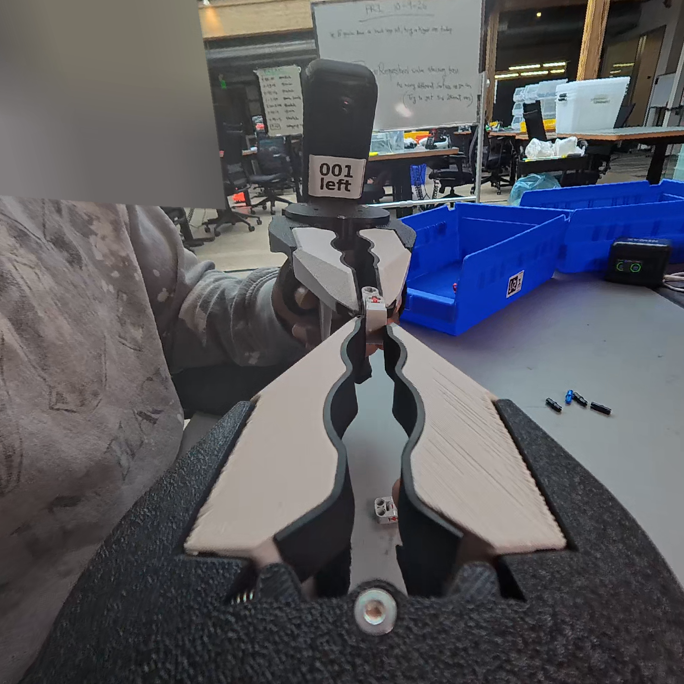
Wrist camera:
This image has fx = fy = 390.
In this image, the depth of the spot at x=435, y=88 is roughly 2228 mm.
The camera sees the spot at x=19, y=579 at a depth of 215 mm.
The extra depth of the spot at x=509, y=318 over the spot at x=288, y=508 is 424 mm.
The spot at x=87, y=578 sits 62 mm from the camera.
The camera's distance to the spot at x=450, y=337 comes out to 466 mm.
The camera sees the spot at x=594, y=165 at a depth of 3061 mm.
